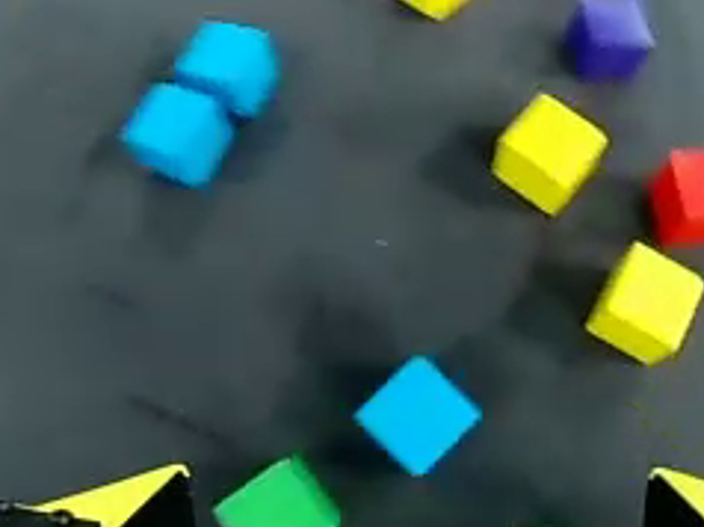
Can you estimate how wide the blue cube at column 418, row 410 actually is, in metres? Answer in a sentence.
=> From the image, the width of the blue cube at column 418, row 410 is estimated at 0.031 m.
